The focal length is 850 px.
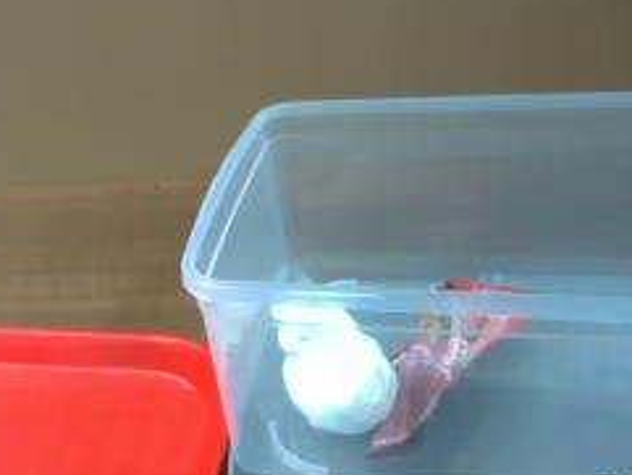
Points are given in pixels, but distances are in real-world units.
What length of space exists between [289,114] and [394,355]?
17.6 cm

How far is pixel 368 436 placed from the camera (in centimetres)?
32.2

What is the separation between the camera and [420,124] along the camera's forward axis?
1.430ft

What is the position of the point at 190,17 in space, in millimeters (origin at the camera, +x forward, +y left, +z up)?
(582, 88, 154)

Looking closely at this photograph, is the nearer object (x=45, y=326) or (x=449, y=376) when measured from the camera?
(x=449, y=376)

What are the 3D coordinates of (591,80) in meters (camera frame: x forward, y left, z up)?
(0.613, -0.183, 0.108)

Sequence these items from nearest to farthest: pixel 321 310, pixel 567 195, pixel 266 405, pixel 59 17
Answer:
pixel 321 310 < pixel 266 405 < pixel 567 195 < pixel 59 17

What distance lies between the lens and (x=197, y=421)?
39.0 cm

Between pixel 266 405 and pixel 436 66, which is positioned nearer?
pixel 266 405

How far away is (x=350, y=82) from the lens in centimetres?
60.9

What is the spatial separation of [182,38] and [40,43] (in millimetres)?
103

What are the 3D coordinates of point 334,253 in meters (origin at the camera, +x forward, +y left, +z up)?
(0.474, -0.008, -0.008)

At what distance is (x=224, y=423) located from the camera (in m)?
0.368

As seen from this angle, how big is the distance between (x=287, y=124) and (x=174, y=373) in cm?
13.7

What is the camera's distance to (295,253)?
47.1cm

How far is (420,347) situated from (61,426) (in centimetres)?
18.6

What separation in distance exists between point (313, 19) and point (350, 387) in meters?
0.343

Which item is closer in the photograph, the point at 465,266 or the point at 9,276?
the point at 465,266

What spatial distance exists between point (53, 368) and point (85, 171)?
24.4 cm

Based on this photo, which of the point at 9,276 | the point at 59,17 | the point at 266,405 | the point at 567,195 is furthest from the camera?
the point at 59,17

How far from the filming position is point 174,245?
0.536 metres

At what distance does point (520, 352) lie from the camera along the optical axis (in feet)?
0.947

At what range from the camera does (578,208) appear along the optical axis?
0.452 meters
